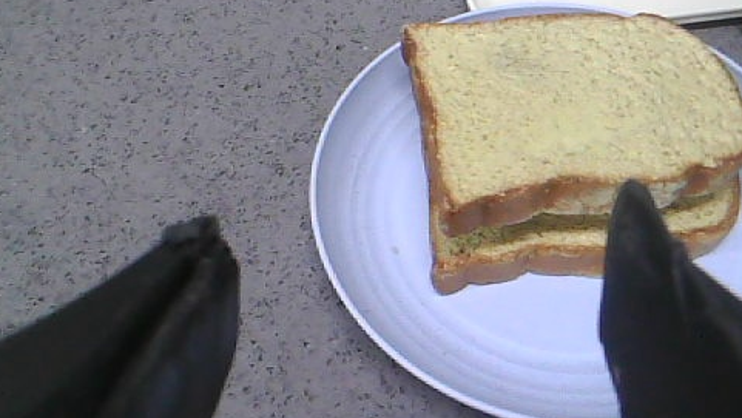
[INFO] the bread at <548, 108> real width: 144 millimetres
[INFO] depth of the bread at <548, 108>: 319 millimetres
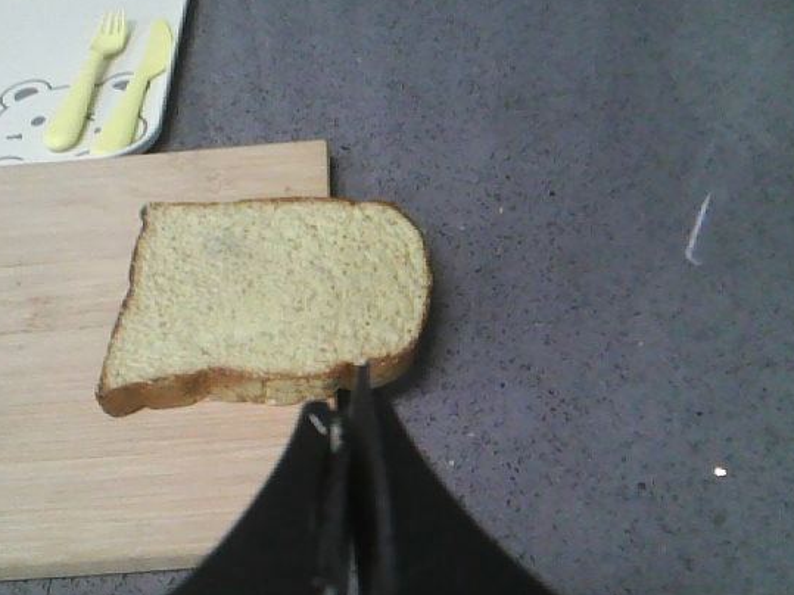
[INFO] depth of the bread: 327 millimetres
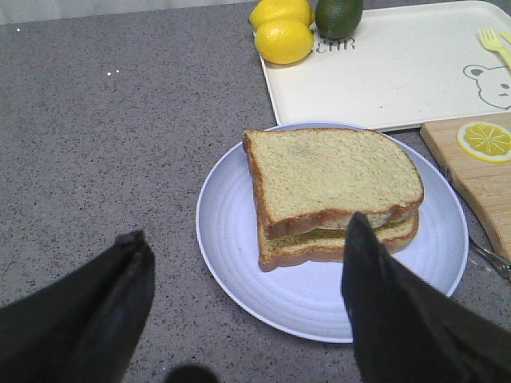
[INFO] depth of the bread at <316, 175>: 320 millimetres
